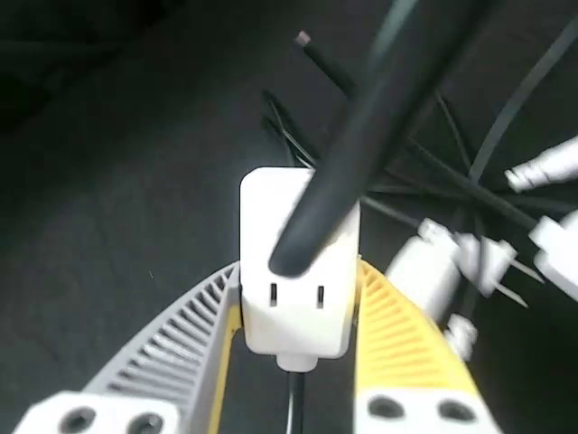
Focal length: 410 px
Could you check if the white socket near <294, 317> is closer to the camera than 46 mm? Write 1 for yes and 0 for no.
=> 0
Quick one: depth of point <537, 236> (mm)? Number only.
=> 178
Depth check: is point <247, 261> in front of point <488, 181> from the camera's point of view? Write 1 for yes and 0 for no.
=> 1
Give me the range from the camera to point <265, 264>. Answer in mm. Number only.
=> 113
